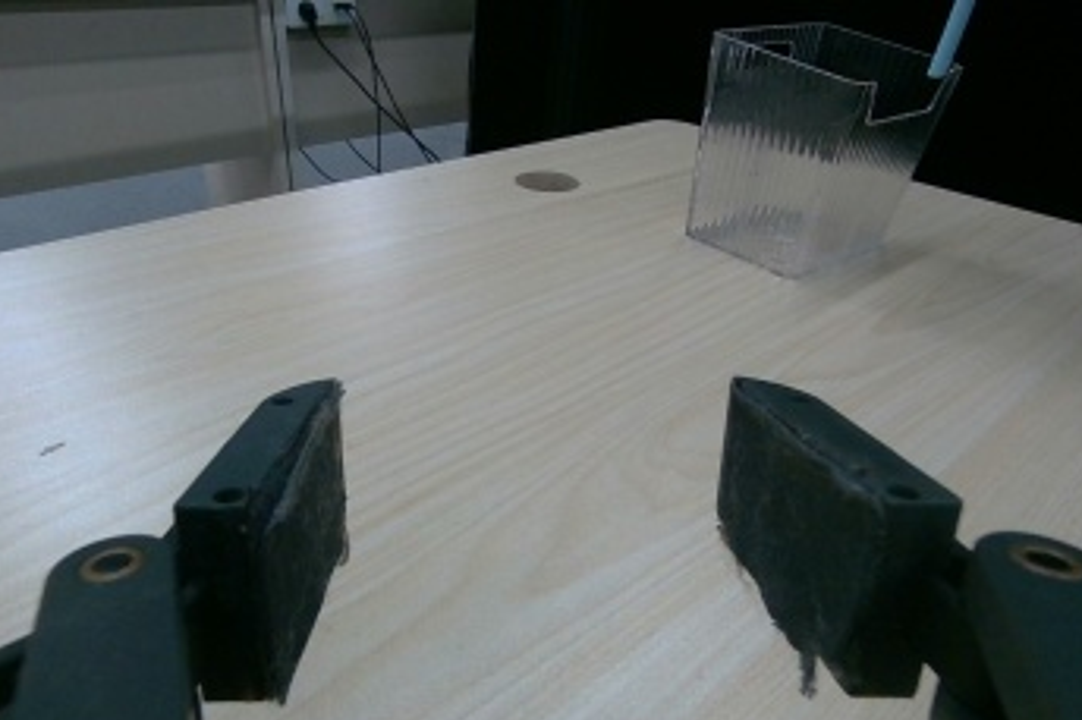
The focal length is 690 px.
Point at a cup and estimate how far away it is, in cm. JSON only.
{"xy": [825, 102], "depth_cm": 32.9}
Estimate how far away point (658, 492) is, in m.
0.236
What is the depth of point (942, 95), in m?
0.365
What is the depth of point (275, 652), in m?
0.072
